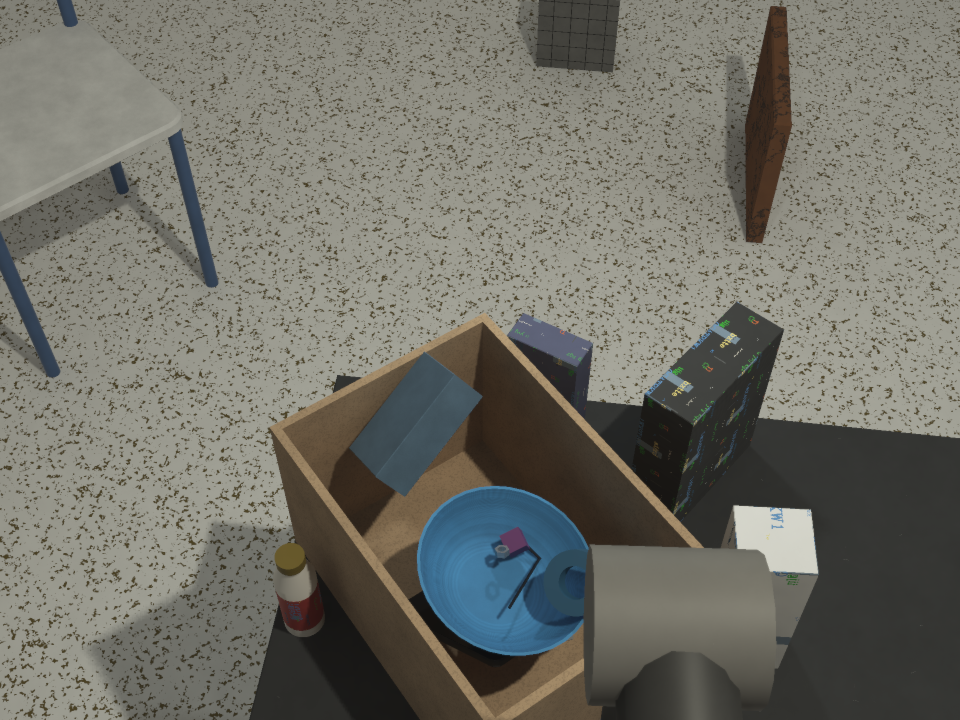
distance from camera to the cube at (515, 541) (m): 1.23
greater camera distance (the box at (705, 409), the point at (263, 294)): point at (263, 294)
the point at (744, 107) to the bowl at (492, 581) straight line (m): 2.08
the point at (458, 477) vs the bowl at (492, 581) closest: bowl at (492, 581)
